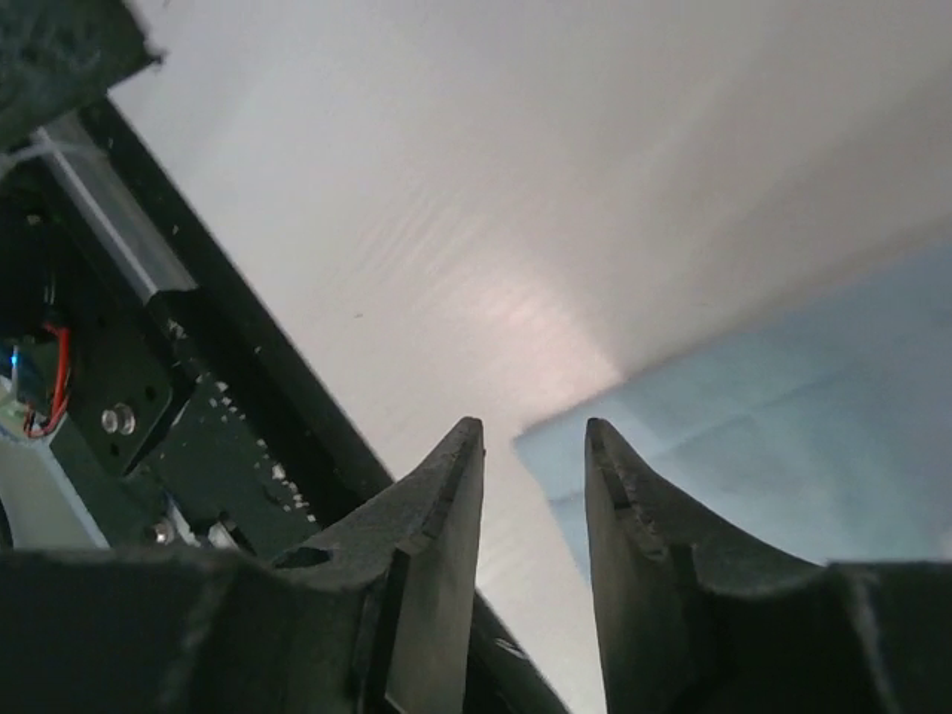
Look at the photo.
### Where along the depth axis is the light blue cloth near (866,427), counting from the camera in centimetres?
About 15.8 cm.

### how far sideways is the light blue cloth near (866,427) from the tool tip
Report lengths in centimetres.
Right by 8.3 cm.

